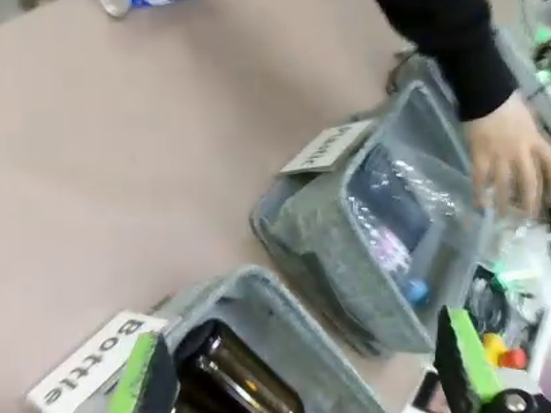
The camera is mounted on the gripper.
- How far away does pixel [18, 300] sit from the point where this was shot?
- Seen from the camera, pixel [18, 300] lies at a depth of 34.4 cm.
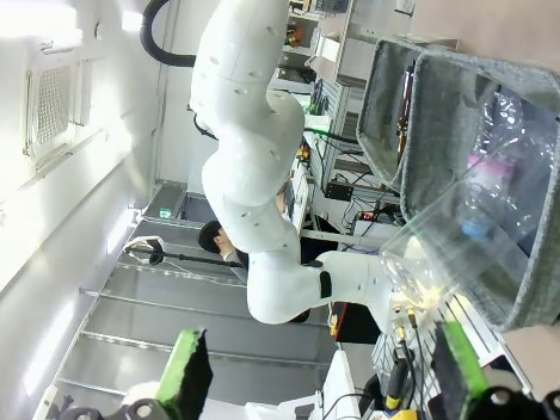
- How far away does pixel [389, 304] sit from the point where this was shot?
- Seen from the camera, pixel [389, 304] lies at a depth of 89.1 cm.
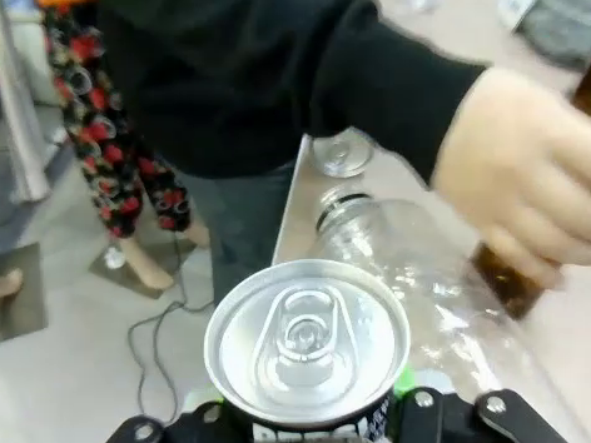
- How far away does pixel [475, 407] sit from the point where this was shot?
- Seen from the camera, pixel [475, 407] lies at a depth of 9.8 cm.
